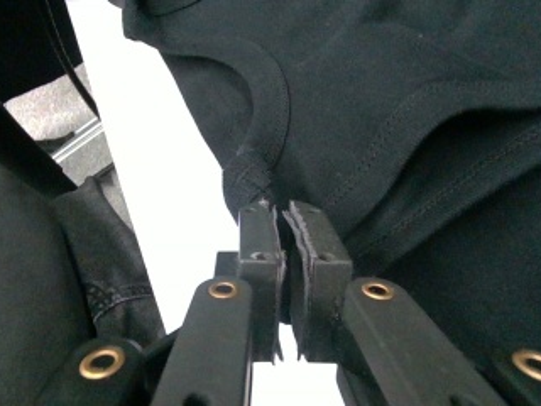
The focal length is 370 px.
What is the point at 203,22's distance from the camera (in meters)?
0.203

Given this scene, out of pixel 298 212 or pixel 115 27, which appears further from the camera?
pixel 115 27

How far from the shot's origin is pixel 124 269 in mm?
260

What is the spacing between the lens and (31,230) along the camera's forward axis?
0.809ft

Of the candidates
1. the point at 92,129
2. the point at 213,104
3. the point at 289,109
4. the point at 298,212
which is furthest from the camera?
the point at 92,129

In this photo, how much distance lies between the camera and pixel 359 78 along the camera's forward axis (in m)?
0.146

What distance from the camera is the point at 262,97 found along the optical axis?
0.540ft

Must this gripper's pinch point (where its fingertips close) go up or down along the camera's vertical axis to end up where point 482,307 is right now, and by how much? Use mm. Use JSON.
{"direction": "down", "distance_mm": 19}

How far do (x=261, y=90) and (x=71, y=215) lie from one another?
0.717 feet

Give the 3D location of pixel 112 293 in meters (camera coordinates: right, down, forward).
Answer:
(-0.110, 0.063, 0.248)

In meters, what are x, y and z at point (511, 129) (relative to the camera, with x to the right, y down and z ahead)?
(0.063, -0.019, 0.102)

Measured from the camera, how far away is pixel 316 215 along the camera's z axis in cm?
9.7

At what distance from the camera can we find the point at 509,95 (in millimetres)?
106

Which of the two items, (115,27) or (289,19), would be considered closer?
(289,19)

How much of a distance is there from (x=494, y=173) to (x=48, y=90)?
1.614 meters

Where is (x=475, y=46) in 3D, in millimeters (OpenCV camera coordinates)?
(69, -53, 130)

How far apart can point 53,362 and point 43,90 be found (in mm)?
1493

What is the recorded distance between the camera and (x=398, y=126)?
4.50 inches

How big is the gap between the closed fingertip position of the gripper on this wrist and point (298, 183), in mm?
28

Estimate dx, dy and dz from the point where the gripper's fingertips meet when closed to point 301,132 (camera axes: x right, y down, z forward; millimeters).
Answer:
(12, -35, 35)

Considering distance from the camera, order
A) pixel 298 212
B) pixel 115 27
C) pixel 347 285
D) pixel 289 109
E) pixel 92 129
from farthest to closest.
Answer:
1. pixel 92 129
2. pixel 115 27
3. pixel 289 109
4. pixel 298 212
5. pixel 347 285

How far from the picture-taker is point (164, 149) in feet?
0.636

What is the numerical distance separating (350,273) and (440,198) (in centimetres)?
3.9

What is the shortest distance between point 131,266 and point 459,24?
9.39 inches

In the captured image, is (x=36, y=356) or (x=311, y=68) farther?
(x=36, y=356)

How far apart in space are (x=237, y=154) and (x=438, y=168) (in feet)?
0.240

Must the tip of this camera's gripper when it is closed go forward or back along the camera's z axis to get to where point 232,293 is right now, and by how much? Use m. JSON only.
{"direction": "back", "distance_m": 0.045}
